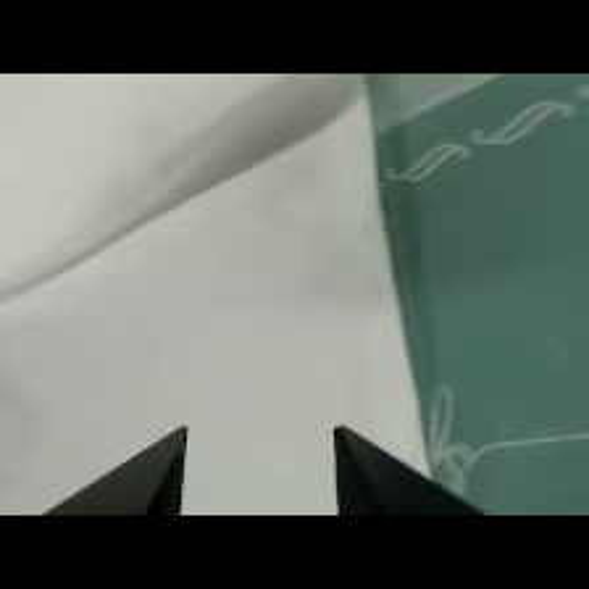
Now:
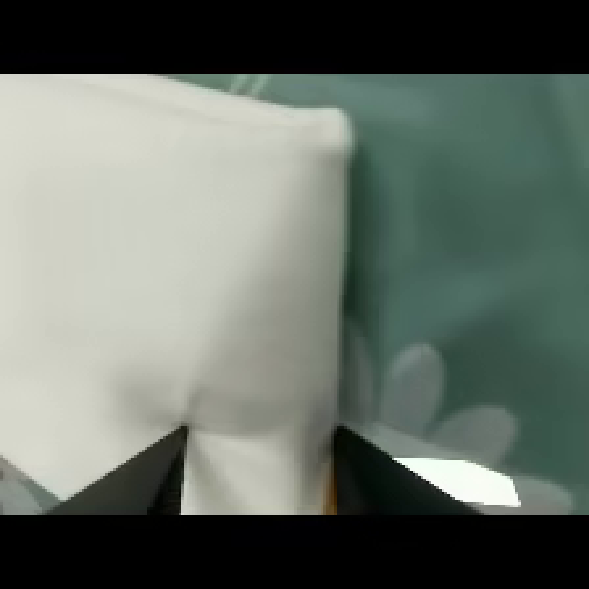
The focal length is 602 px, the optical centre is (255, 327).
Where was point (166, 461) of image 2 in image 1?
on the gripper
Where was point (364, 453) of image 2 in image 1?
on the gripper
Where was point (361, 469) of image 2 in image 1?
on the gripper
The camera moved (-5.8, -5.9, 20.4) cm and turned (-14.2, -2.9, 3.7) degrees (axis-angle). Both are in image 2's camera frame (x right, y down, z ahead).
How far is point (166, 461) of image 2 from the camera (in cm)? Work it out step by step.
Same point in image 1: it moves with the camera, so can't triangulate
Depth ≈ 16.3 cm
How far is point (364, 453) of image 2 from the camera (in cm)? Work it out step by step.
Same point in image 1: it moves with the camera, so can't triangulate
Depth ≈ 16.8 cm
